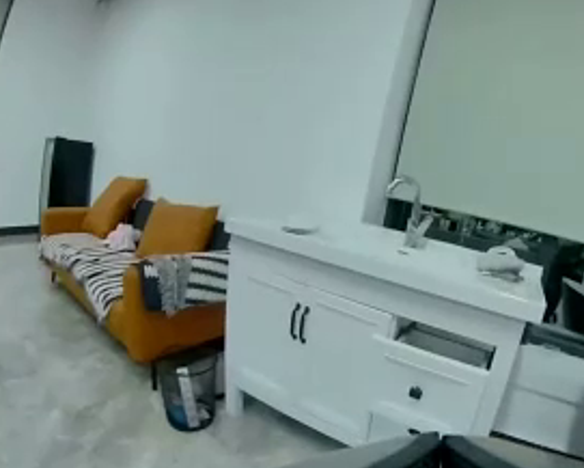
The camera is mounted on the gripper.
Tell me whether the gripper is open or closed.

The gripper looks closed, as the dark tips at the bottom edge of the photo appear to meet.

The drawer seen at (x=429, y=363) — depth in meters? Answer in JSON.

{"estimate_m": 0.64}

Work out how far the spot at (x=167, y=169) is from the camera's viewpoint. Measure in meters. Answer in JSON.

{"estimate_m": 2.46}

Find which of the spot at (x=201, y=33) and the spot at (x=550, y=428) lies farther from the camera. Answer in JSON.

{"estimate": "spot at (x=201, y=33)"}

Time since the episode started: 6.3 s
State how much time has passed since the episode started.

6.3 seconds have passed since the episode started.

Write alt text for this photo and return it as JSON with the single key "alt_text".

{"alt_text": "A tilted view of a room with a white sink cabinet in front of an orange sofa draped with striped fabric, with a wastebasket on the floor between them."}

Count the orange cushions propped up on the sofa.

There are two orange cushions on the sofa.

